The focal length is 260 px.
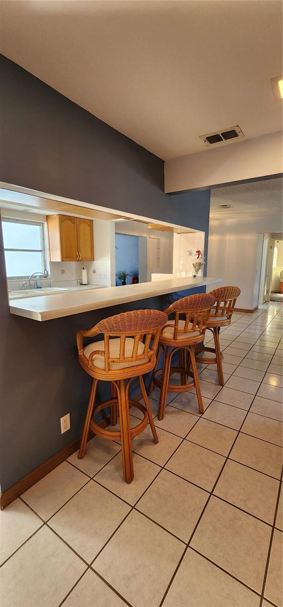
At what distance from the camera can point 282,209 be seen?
574 centimetres

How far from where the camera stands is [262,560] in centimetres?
119

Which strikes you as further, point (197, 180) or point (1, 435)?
point (197, 180)

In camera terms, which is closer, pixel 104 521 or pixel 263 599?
pixel 263 599

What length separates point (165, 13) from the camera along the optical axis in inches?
40.9

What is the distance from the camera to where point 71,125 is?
5.36ft

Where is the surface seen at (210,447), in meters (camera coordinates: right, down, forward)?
(0.51, 1.06, 1.88)

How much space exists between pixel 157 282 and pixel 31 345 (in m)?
1.78

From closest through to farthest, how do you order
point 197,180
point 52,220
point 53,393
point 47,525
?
point 47,525 → point 53,393 → point 197,180 → point 52,220

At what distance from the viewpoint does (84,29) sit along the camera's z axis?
1.11m

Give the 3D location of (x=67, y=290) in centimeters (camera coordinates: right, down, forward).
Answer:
(-118, -21, 411)

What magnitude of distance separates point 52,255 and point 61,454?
3.36 metres

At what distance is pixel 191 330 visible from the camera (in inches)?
84.4

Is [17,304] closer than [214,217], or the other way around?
[17,304]

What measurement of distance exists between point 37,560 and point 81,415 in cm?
79

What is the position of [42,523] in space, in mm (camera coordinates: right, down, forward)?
(-517, 1153, 1344)

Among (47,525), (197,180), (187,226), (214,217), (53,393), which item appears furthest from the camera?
(214,217)

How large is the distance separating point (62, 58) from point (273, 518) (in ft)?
8.58

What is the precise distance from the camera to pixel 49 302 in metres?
1.57

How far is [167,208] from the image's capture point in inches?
110

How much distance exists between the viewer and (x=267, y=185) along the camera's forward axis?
3748 mm

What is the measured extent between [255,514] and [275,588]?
1.03ft

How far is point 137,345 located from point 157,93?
60.5 inches
